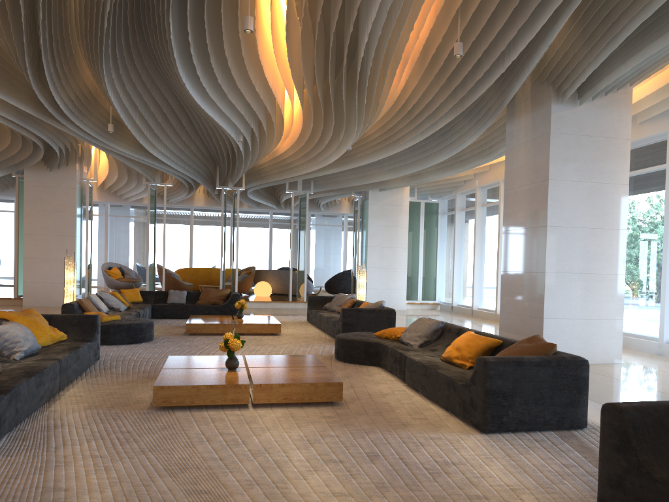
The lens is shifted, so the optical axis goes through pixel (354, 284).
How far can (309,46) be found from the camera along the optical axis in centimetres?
873

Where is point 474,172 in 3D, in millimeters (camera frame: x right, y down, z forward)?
(3193, -2983, 15408)

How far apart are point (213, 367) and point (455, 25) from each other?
4636 millimetres

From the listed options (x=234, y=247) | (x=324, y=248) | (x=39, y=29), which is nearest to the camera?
(x=39, y=29)

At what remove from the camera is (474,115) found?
31.2ft

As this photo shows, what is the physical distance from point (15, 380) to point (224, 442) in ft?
5.68

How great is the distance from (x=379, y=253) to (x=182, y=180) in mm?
5991

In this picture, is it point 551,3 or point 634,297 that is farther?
point 634,297

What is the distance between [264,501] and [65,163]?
579 inches

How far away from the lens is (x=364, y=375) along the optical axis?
6.64 metres

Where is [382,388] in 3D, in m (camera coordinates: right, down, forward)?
(0.29, 1.07, 5.95)

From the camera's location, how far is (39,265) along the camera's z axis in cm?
1511

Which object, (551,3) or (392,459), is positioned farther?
(551,3)

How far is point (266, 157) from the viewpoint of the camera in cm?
1492

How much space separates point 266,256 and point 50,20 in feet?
56.7

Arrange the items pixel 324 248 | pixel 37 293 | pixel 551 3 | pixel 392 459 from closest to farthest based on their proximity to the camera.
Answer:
pixel 392 459 → pixel 551 3 → pixel 37 293 → pixel 324 248

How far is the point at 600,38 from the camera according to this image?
604 cm

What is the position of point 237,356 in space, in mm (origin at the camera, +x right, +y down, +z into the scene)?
(-1295, 797, 6408)

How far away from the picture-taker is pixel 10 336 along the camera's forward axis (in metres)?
5.40

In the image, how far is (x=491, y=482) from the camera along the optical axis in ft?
11.1

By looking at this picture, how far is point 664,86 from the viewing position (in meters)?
8.46

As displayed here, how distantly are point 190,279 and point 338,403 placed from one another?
1611cm

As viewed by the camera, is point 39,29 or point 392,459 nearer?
point 392,459
